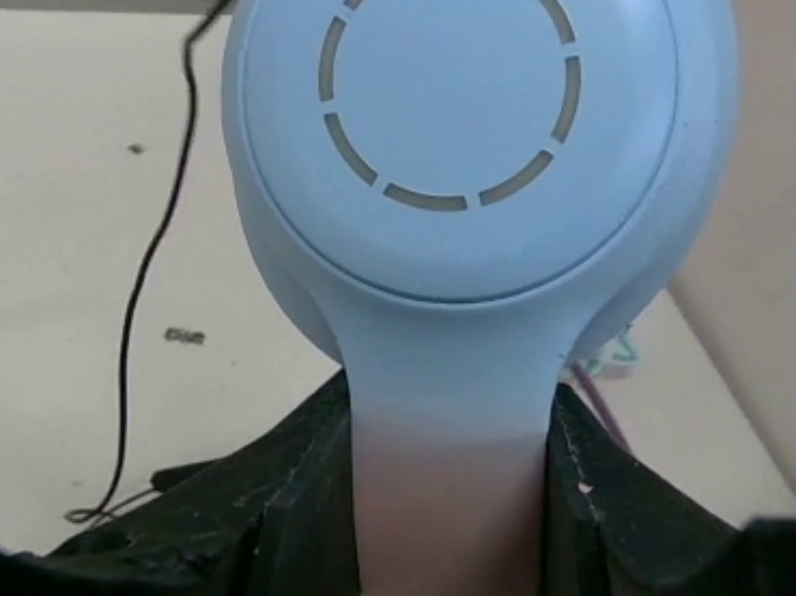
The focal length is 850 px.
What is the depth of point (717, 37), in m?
0.109
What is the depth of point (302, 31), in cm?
10.7
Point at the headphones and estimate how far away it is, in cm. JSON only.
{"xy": [480, 106], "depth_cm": 10.5}
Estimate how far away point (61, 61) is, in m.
0.671
